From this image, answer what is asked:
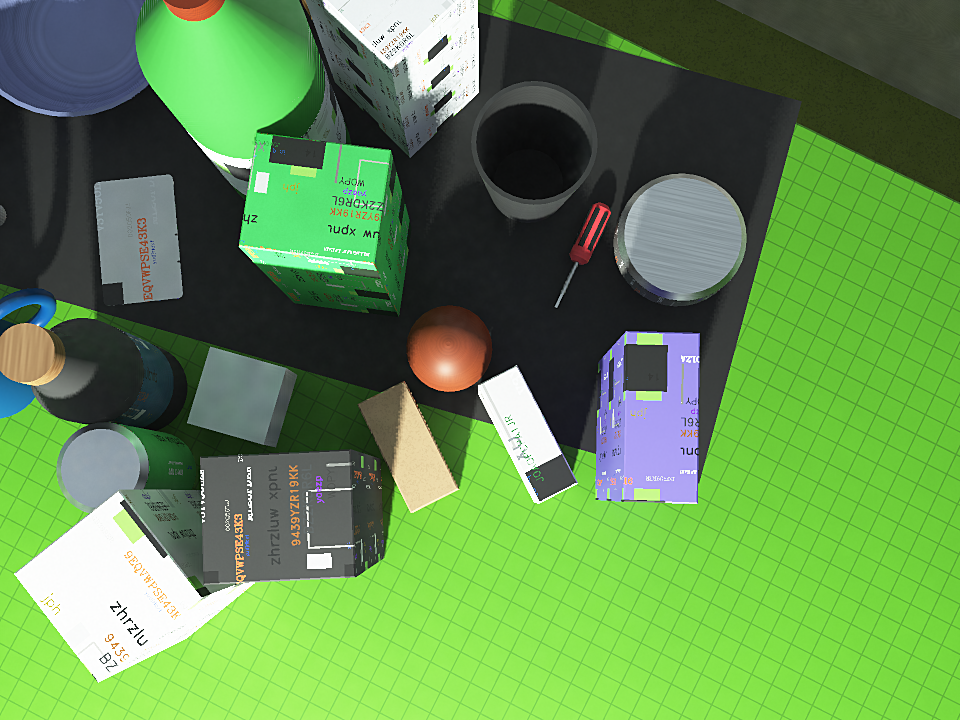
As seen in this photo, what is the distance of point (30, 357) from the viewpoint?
658mm

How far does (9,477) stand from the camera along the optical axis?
2.896ft

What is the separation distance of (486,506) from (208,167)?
11.80 inches

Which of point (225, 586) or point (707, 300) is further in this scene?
point (707, 300)

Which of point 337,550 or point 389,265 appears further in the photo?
point 389,265

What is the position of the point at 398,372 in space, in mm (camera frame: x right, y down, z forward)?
(-55, 8, 889)

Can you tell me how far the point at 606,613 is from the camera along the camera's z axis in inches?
34.38

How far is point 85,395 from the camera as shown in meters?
0.722

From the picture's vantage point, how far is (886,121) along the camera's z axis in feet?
5.099

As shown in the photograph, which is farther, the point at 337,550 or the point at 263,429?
the point at 263,429

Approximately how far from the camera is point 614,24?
1566 millimetres

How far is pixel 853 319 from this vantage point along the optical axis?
0.893m

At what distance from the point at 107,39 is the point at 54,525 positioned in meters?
0.334

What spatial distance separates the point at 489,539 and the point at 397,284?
181 millimetres

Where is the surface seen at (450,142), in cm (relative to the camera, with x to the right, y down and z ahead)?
(-2.0, -14.9, 90.5)

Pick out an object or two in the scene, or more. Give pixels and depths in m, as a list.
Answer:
- card (138,240): 0.898 m

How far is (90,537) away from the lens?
67.7 centimetres

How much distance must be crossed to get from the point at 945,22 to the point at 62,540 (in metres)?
1.068
